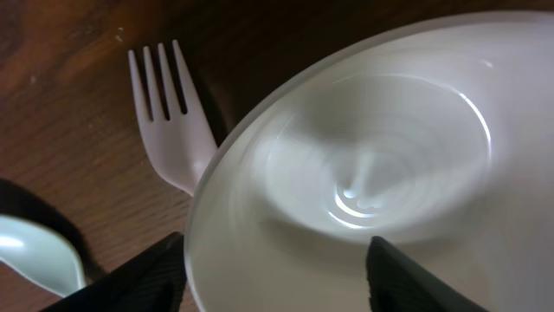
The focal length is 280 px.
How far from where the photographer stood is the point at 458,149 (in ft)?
0.344

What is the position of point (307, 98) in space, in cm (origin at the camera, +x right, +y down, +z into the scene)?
(1.2, -2.0, 9.8)

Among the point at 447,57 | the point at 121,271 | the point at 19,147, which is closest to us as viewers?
the point at 121,271

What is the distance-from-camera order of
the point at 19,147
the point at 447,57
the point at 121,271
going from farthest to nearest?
1. the point at 19,147
2. the point at 447,57
3. the point at 121,271

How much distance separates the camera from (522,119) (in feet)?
0.314

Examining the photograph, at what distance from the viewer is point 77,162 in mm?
113

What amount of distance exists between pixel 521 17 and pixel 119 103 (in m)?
0.133

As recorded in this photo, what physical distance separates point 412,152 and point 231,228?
0.073 meters

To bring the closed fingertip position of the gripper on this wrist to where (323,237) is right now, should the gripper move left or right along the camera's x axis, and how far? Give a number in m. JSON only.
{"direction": "right", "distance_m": 0.022}

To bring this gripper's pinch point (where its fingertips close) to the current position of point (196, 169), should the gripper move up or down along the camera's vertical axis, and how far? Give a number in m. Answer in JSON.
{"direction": "up", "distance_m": 0.029}

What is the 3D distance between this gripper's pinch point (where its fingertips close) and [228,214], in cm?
2.2

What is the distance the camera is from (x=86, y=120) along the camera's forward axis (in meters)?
0.105

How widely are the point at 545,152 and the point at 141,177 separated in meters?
0.150

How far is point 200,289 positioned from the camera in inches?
3.21

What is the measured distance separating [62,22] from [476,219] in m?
0.166

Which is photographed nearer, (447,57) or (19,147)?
(447,57)

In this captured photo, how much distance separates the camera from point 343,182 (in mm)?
112

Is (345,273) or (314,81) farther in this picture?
(345,273)

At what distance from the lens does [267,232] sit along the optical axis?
0.115 meters

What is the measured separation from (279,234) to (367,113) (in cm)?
6.0

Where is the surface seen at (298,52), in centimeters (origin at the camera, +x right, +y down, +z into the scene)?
(0.8, -3.4, 9.3)

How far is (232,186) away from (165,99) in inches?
1.52

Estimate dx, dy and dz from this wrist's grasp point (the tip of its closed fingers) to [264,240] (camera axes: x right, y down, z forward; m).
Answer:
(-0.004, 0.000, 0.019)

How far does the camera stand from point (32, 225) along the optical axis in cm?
11.8

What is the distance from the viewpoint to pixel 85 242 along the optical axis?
0.433 ft

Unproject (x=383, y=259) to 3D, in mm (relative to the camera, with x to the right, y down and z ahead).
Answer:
(32, 30, 81)
